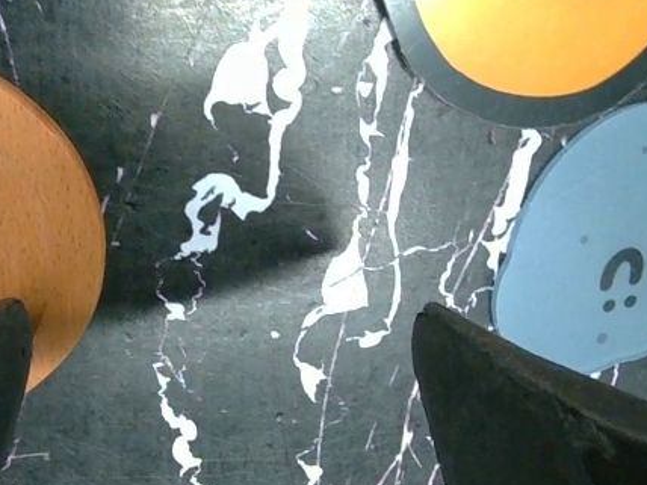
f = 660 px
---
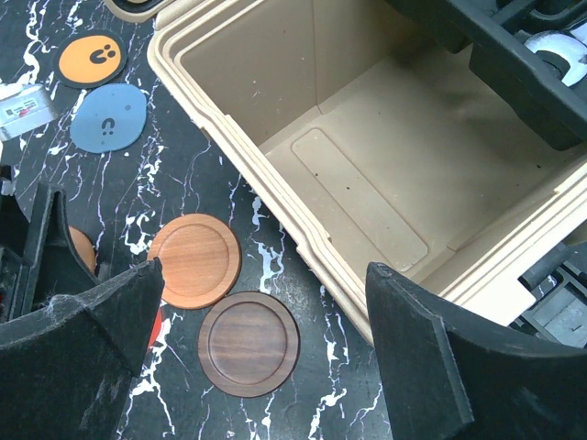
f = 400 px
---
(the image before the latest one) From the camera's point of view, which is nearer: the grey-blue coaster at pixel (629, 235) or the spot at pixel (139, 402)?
spot at pixel (139, 402)
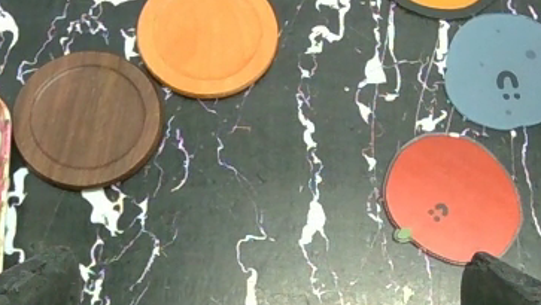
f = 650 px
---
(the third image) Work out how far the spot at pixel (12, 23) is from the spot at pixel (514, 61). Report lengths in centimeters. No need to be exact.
33
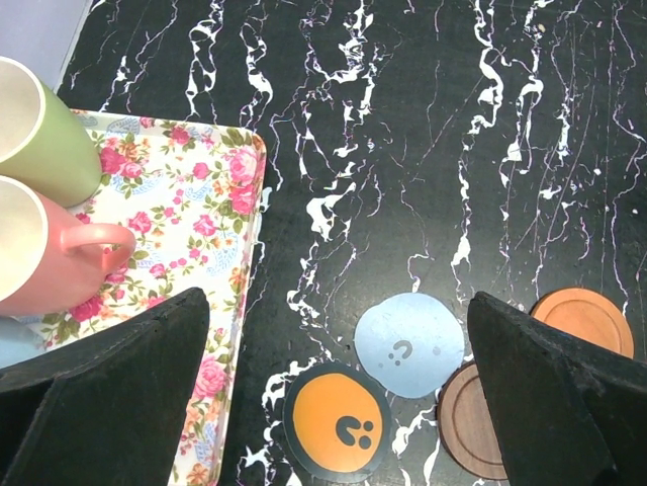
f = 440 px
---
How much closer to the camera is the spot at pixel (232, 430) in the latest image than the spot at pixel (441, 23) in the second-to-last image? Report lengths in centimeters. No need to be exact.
10
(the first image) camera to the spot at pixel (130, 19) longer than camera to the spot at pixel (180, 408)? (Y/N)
N
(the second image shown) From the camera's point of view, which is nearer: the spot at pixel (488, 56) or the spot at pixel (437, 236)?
spot at pixel (488, 56)
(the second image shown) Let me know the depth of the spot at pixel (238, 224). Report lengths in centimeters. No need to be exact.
38
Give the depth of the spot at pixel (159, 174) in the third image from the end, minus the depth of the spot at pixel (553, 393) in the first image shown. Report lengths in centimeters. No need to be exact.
31
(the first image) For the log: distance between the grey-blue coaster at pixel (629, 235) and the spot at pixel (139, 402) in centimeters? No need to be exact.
15
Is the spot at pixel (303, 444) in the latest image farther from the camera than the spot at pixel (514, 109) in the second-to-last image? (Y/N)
N
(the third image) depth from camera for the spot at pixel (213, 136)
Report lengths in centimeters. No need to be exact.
40
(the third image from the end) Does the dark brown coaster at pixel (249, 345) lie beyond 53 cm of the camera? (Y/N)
N
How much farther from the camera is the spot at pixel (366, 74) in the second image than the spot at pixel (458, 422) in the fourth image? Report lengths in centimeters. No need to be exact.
8
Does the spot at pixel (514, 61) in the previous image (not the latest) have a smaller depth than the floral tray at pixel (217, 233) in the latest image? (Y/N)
N
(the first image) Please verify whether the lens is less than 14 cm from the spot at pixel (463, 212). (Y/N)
N
